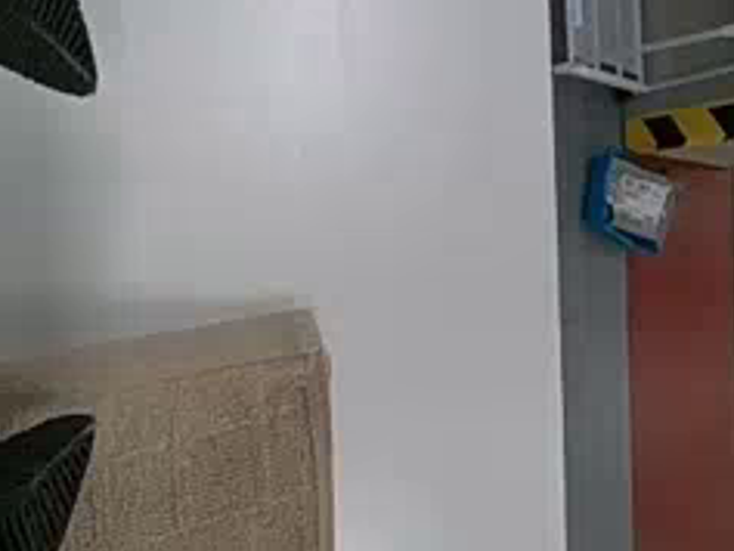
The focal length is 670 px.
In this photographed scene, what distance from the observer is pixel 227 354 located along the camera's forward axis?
0.791 feet

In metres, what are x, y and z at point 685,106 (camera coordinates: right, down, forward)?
(0.884, -0.469, 1.850)

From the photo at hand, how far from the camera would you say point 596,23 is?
1771mm

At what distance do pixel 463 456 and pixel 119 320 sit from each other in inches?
7.38

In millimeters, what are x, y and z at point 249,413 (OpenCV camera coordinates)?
(-43, 50, 246)

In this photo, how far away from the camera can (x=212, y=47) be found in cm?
25.0

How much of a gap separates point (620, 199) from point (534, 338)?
1597 millimetres

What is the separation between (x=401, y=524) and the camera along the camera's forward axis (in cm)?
31.3

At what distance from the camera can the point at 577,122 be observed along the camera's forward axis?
6.040 feet

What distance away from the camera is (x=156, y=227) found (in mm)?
238

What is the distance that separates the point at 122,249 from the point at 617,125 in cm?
197.6

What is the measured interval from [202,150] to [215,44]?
0.041 meters

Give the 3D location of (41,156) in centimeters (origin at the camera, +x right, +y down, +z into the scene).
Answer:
(-10.5, -3.9, 21.3)

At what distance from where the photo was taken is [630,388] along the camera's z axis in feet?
6.738

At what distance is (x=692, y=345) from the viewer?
234.3 cm

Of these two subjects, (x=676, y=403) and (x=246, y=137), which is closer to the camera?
(x=246, y=137)

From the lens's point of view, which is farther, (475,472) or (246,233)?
(475,472)

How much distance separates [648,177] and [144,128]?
1.833 meters

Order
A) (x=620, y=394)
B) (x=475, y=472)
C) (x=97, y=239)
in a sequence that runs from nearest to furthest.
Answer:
1. (x=97, y=239)
2. (x=475, y=472)
3. (x=620, y=394)

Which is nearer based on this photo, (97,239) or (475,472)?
(97,239)

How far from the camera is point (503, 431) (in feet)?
1.173

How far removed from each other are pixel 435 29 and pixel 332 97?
76 millimetres

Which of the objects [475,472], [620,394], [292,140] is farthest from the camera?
[620,394]
